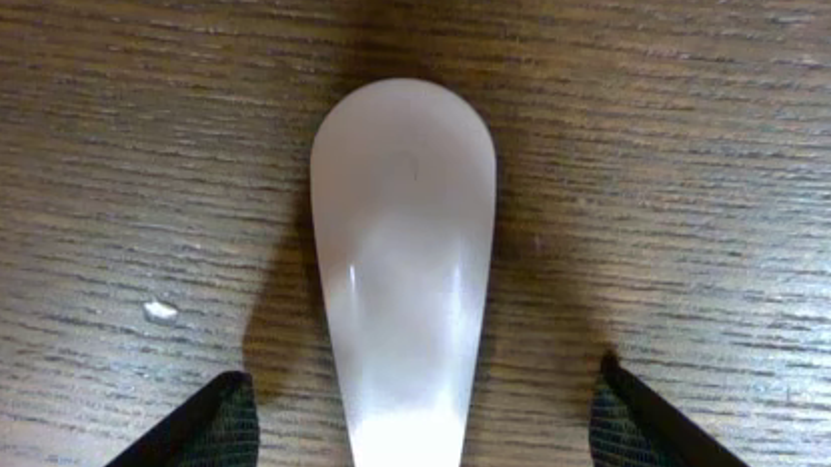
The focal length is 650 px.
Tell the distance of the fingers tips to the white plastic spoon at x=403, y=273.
approx 2.7 centimeters
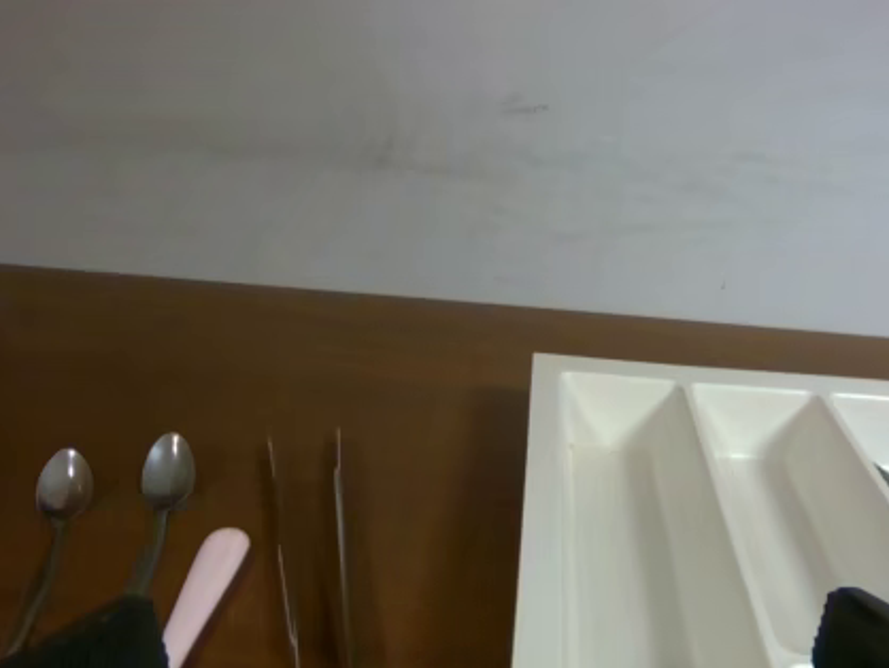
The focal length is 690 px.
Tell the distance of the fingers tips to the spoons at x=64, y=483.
approx 34.9 centimeters
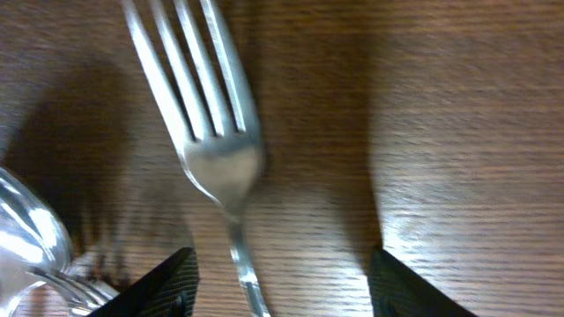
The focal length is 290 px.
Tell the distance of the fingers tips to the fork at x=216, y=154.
approx 4.1 centimeters
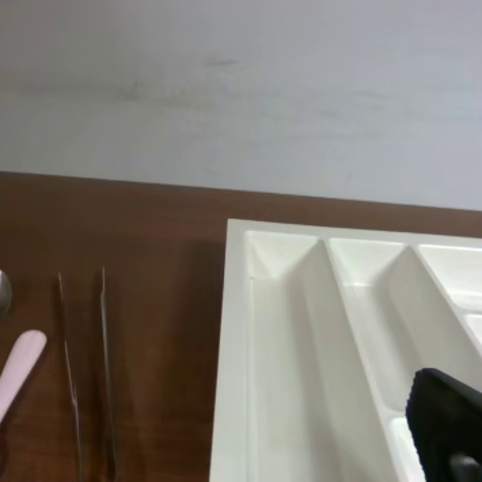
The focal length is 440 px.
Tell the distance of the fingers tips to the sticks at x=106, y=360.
approx 25.3 centimeters
